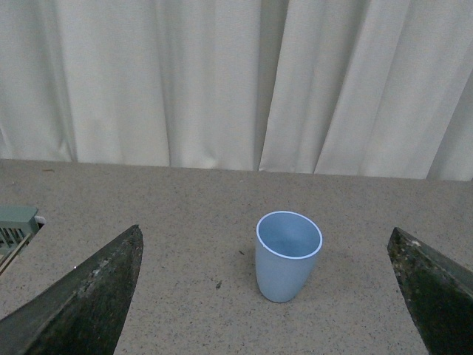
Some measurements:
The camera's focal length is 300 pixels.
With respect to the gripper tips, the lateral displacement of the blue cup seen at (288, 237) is 0.061 metres right.
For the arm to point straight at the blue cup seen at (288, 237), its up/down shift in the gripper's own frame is 0.197 metres down.
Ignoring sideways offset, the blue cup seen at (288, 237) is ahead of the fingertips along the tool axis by 0.229 metres.
